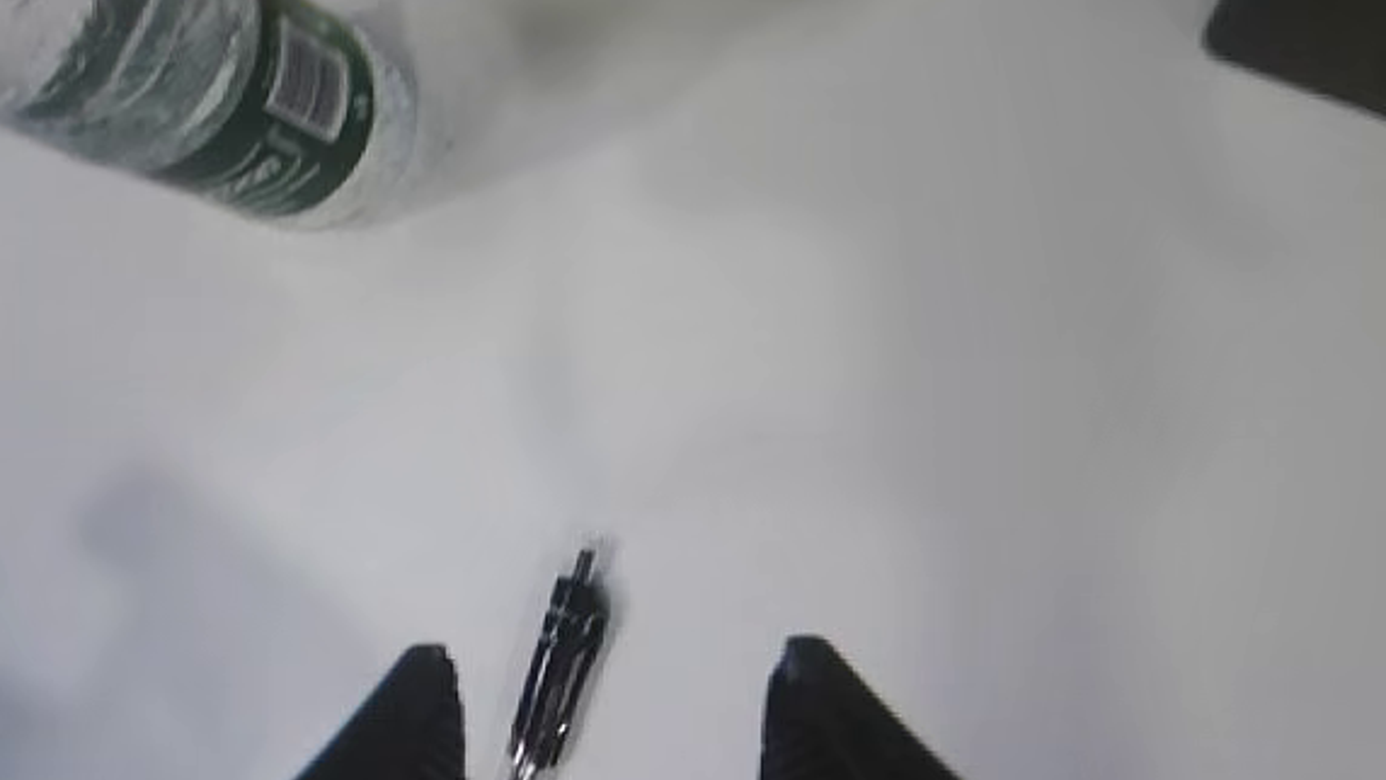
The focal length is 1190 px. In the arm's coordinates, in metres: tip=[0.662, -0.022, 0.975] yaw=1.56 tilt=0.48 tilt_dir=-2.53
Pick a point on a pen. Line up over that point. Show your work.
Pen: pixel (570, 640)
Spot straight below the gripper: (803, 500)
Offset right in the image ≈ -0.059 m
Offset up in the image ≈ -0.037 m
Image right, in the arm's axes = (cos(yaw), sin(yaw)) = (cos(1.56), sin(1.56)) = (0.011, 1.000)
Image up, in the arm's axes = (-sin(yaw), cos(yaw)) = (-1.000, 0.011)
Move = offset right × image right + offset up × image up = -0.059 × (0.011, 1.000) + (-0.037) × (-1.000, 0.011) = (0.036, -0.059) m
Target = tip + move = (0.662, -0.022) + (0.036, -0.059) = (0.698, -0.081) m
Distance to move = √(0.036² + (-0.059)²) = 0.069 m
Already lined up (within 0.02 m)? 0.069 ≥ 0.02, so no
